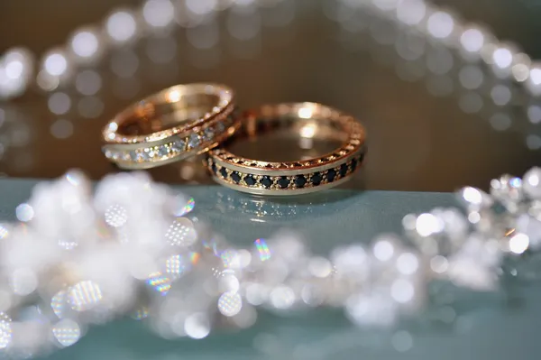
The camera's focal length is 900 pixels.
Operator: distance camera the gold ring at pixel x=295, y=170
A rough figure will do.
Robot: ~11 cm.
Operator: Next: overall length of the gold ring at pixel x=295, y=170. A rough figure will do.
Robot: ~2 cm.
